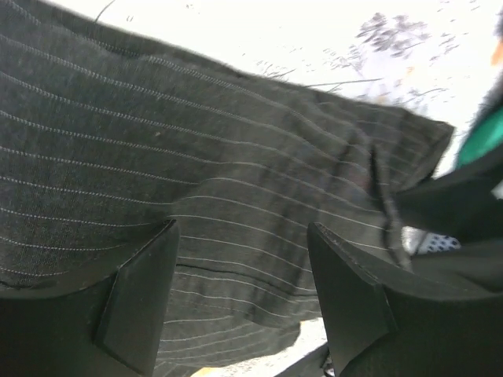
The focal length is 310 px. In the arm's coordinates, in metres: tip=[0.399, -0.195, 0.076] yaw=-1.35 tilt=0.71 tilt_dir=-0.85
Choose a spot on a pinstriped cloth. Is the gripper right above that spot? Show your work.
Pinstriped cloth: at (131, 133)
Spot straight below the gripper: (211, 202)
Gap right in the image: about -0.034 m
Gap up in the image: about 0.046 m
Image right, in the arm's axes = (cos(yaw), sin(yaw)) = (cos(-1.35), sin(-1.35)) = (0.219, -0.976)
Image up, in the arm's axes = (-sin(yaw), cos(yaw)) = (0.976, 0.219)
Move = gap right * image right + gap up * image up = -0.034 * (0.219, -0.976) + 0.046 * (0.976, 0.219) = (0.037, 0.043) m
Target = tip + move = (0.399, -0.195) + (0.037, 0.043) = (0.436, -0.152) m
Length of the move = sqrt(0.037^2 + 0.043^2) = 0.057 m
Lined up (within 0.02 m)? 0.057 >= 0.02, so no
